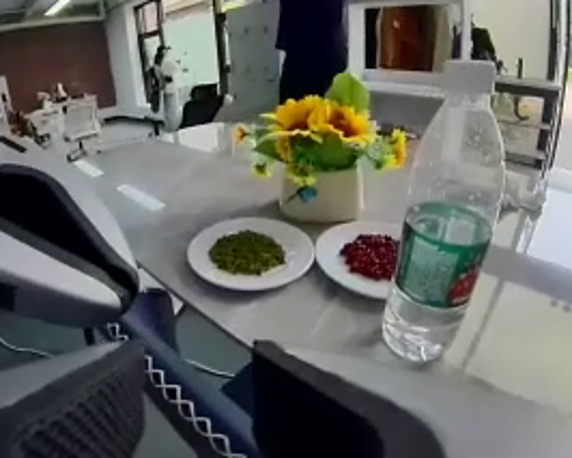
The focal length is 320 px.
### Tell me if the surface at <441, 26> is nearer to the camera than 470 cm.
yes

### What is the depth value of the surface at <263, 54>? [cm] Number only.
336

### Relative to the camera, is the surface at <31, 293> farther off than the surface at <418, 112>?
no

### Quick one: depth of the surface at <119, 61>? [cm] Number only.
439

